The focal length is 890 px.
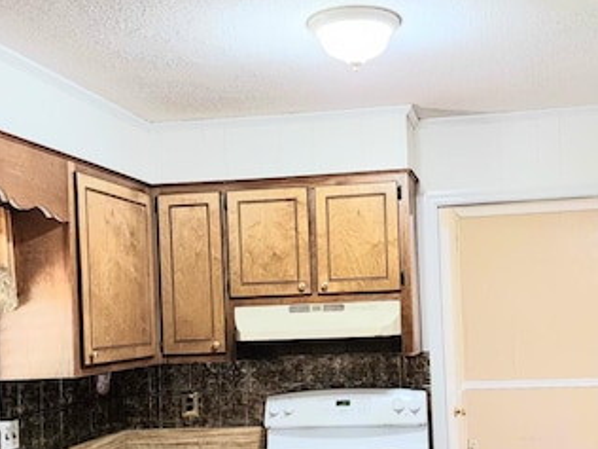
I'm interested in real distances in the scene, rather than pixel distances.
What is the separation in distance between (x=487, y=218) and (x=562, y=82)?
141 inches

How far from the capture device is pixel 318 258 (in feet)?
12.4

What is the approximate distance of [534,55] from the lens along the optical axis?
3075mm

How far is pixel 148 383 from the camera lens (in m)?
4.22

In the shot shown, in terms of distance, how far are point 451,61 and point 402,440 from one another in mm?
1677

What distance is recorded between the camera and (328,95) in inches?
142

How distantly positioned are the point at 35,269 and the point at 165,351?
2.62 feet

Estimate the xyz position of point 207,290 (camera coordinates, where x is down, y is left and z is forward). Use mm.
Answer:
(290, 396, 3883)

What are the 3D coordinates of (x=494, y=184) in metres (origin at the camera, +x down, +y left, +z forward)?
(-0.18, -0.88, 3.96)

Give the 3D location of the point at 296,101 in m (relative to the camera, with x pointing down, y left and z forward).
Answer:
(-0.50, 0.01, 3.69)

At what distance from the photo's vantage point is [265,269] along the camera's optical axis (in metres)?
3.83

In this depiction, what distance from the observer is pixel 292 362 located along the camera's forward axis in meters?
4.08

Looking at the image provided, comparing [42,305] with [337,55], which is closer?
[337,55]

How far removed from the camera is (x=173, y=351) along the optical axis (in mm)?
3889

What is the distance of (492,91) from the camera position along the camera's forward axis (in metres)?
3.57

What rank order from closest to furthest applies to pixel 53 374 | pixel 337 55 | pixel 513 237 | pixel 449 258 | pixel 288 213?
pixel 337 55, pixel 53 374, pixel 288 213, pixel 449 258, pixel 513 237

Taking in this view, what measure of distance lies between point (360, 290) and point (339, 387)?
559mm

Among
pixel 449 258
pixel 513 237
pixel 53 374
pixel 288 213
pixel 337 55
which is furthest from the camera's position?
pixel 513 237

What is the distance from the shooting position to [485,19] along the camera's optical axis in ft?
8.85

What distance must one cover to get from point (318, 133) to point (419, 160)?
506 millimetres

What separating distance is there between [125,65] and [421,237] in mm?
1582

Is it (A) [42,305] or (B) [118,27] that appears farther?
(A) [42,305]

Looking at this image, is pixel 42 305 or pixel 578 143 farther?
pixel 578 143
